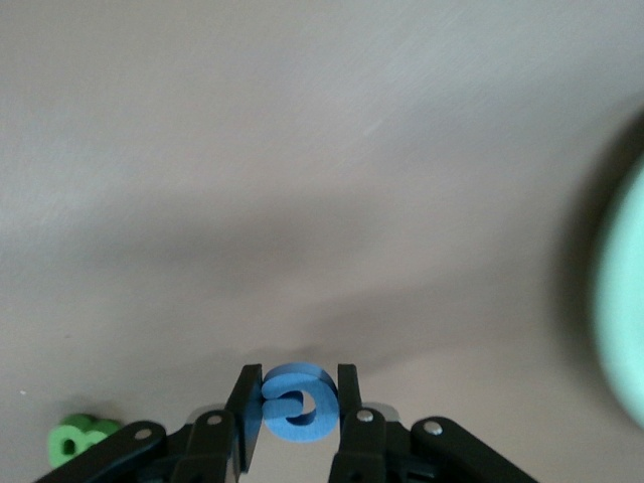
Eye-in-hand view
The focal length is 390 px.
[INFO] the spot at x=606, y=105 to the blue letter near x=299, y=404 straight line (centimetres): 18.7
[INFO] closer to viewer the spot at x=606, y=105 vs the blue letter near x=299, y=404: blue letter near x=299, y=404
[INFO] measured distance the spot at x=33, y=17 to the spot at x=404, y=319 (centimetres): 20.8
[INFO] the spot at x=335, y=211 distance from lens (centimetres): 18.1
